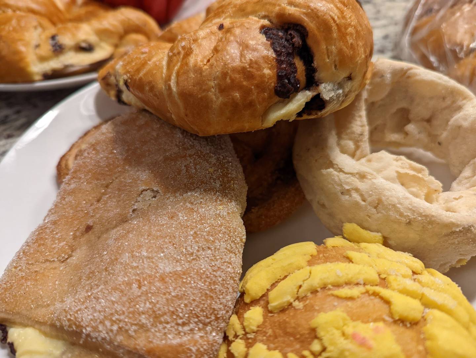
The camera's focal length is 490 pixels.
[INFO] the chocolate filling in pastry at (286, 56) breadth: 1.6 cm
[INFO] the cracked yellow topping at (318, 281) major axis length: 4.4 cm
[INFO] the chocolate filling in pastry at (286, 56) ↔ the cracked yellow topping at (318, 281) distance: 9.7 cm
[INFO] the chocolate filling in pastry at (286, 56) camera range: 21.5 cm
